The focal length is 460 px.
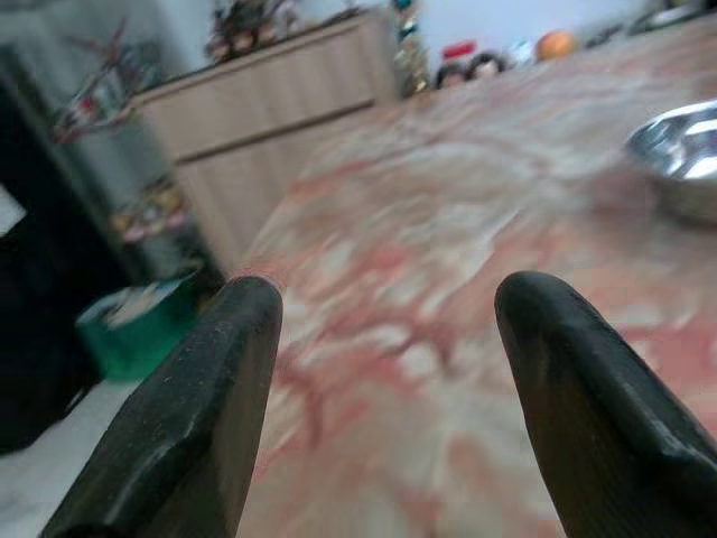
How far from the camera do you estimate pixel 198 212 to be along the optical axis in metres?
1.211

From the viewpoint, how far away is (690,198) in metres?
0.270

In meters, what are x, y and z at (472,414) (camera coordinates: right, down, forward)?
(0.054, 0.072, 0.220)

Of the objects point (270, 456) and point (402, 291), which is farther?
point (402, 291)

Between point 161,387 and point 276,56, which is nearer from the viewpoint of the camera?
point 161,387

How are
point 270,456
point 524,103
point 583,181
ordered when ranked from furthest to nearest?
point 524,103
point 583,181
point 270,456

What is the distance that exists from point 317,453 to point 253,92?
95.1 centimetres

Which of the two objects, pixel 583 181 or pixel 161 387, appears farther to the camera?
pixel 583 181

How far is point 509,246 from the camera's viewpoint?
338 mm

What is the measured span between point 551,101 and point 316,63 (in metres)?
0.542

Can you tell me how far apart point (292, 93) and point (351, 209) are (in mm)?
622

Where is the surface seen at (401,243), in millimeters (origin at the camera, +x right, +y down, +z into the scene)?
(34, -20, 391)

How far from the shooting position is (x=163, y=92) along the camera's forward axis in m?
1.039

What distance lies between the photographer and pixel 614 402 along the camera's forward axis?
62mm

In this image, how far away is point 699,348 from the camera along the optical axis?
0.703 ft

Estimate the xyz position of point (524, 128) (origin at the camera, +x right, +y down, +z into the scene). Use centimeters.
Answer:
(20.0, -17.0, 55.4)

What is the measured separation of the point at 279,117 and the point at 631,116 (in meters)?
0.757

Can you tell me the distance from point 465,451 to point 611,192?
0.858 feet

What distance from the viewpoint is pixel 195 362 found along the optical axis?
67 mm

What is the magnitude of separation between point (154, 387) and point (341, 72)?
3.297 feet

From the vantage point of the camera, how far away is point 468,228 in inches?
15.00

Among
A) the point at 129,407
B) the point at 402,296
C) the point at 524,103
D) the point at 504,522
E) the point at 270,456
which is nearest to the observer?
the point at 129,407

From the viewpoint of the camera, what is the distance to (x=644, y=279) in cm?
26.2
